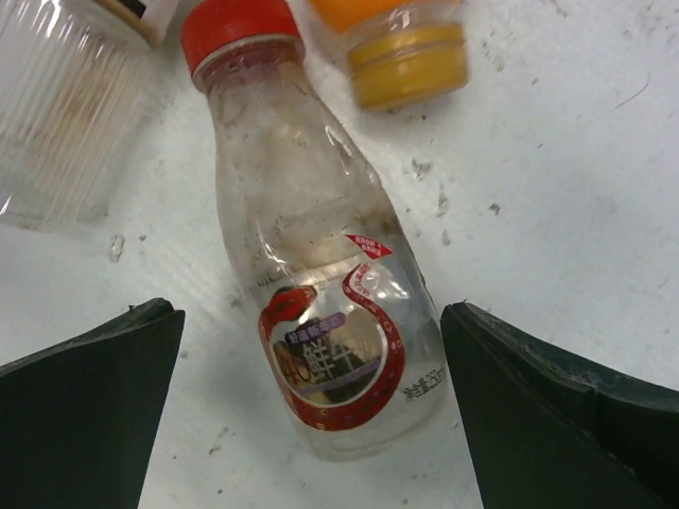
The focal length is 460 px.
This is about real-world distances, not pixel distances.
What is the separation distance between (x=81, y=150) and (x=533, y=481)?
0.180 metres

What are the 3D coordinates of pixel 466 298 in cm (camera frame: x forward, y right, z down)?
(18.4, 5.0, 1.7)

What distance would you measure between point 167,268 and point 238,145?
0.233 feet

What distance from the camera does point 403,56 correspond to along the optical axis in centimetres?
14.3

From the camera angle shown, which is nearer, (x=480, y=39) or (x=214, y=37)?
(x=214, y=37)

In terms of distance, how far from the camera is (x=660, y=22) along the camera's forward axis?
18.0cm

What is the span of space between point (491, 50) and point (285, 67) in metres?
0.085

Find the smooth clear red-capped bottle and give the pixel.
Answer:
(318, 255)

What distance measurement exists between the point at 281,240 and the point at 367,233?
2.5 cm

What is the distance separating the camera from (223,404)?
186mm

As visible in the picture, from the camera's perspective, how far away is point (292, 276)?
0.423 ft

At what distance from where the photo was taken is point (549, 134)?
182mm

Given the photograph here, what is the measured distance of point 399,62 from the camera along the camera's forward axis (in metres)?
0.143

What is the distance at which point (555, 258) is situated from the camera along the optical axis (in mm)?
183

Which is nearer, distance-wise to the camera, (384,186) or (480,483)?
(480,483)

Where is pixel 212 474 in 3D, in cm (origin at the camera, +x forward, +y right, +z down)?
(18.7, -5.3, 9.1)

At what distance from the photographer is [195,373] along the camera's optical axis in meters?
0.186

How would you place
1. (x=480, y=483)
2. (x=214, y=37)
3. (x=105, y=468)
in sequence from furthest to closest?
1. (x=214, y=37)
2. (x=480, y=483)
3. (x=105, y=468)
